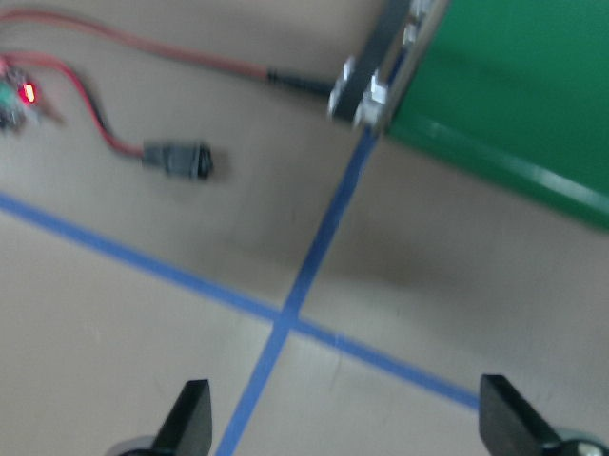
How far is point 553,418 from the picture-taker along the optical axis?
26.0cm

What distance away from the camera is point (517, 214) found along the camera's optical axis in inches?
10.09

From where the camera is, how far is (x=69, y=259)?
26.3 centimetres

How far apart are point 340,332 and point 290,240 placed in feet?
0.203

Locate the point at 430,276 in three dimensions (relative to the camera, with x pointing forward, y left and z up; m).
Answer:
(0.259, -0.072, -0.028)

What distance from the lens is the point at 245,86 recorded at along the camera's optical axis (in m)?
0.258

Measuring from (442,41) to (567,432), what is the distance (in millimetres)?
235

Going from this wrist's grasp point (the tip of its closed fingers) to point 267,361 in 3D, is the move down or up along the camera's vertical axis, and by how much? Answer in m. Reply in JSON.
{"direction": "down", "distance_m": 0.021}

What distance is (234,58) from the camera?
25.8 cm

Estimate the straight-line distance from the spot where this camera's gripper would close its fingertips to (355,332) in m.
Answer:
0.102

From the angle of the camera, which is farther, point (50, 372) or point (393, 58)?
point (50, 372)

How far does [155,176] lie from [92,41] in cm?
8.8

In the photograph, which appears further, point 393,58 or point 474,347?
point 474,347

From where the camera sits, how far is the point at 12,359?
0.871 feet

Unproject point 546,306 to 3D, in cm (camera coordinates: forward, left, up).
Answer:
(25.8, -14.0, -4.5)

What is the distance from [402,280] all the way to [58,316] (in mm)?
206

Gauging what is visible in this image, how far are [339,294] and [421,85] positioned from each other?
0.128 m

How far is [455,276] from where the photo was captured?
259 millimetres

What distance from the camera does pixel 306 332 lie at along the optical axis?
0.858ft

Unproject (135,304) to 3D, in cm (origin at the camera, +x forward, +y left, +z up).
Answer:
(26.3, 10.2, -4.5)

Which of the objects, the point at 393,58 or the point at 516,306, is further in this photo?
the point at 516,306

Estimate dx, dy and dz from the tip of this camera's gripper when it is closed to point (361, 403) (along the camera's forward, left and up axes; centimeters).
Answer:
(10.2, -2.0, -4.6)

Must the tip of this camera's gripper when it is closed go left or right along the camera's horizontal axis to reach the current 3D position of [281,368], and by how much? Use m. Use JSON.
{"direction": "left", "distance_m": 0.028}

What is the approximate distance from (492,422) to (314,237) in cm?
14.6

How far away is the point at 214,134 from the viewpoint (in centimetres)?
25.9
